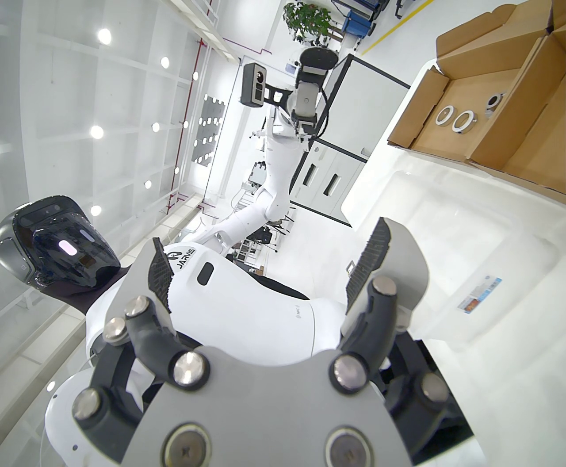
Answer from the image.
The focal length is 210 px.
Report the point-to-point distance between the point at (40, 372) and the point at (120, 159). In m, please.
4.00 meters.

Looking at this photo, what's the depth of the point at (253, 47)? In m, please.
5.50 meters.

how far is it the point at (86, 130) to the point at (253, 47)
In m, please.
4.64 meters.

The point at (311, 281) closer than 5 meters to the lens? Return a boolean.
True

